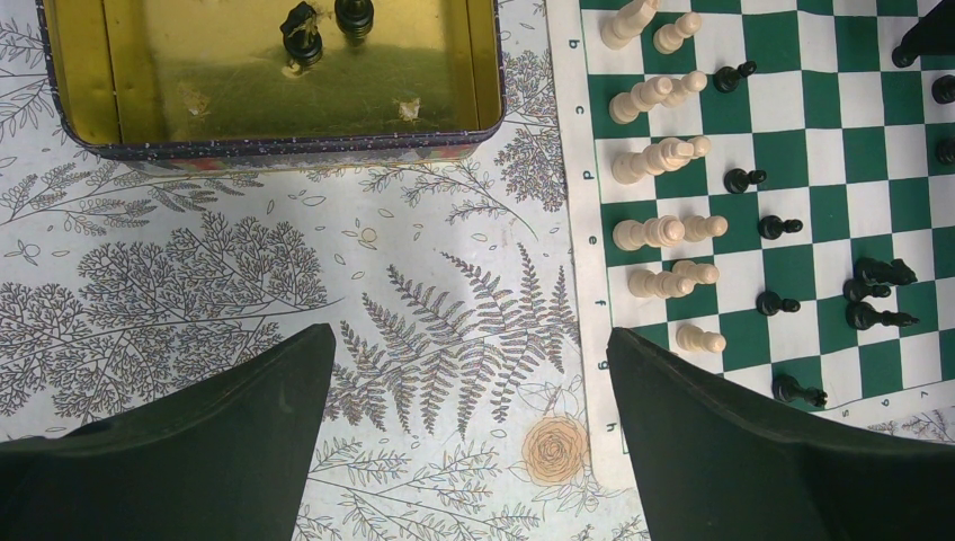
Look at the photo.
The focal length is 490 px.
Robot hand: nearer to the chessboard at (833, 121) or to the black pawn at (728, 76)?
black pawn
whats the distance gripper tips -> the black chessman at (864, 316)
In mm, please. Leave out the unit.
307
